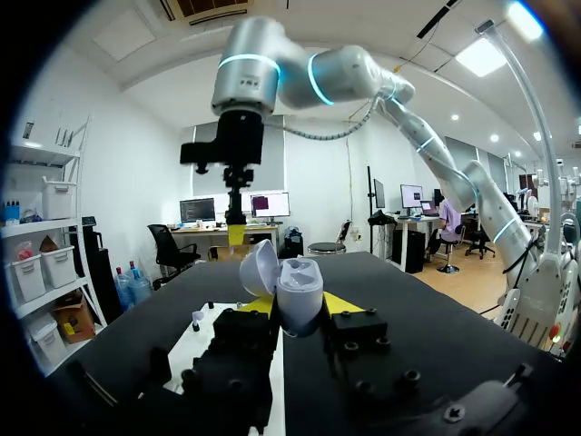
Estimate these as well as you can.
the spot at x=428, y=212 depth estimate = 2218mm
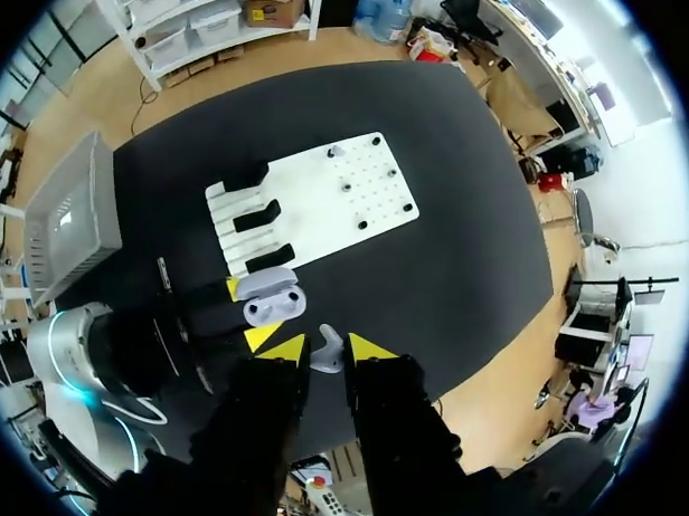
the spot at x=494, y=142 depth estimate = 421mm
